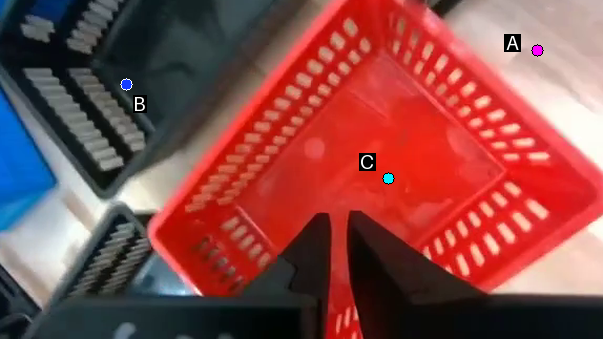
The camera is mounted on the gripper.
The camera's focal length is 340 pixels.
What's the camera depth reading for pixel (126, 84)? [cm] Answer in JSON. {"estimate_cm": 23.5}
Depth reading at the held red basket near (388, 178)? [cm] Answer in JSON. {"estimate_cm": 18.3}
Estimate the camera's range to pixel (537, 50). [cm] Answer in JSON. {"estimate_cm": 15.4}
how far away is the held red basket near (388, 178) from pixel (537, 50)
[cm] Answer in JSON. {"estimate_cm": 9.1}
